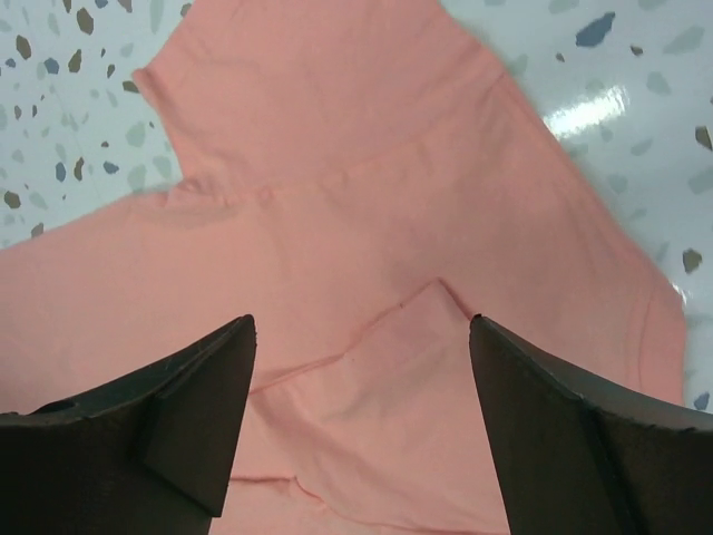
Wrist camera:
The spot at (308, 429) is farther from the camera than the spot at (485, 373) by 198 mm.
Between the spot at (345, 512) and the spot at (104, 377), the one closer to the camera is the spot at (345, 512).
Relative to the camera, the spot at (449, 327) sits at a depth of 275 mm.
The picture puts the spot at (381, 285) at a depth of 285 mm.
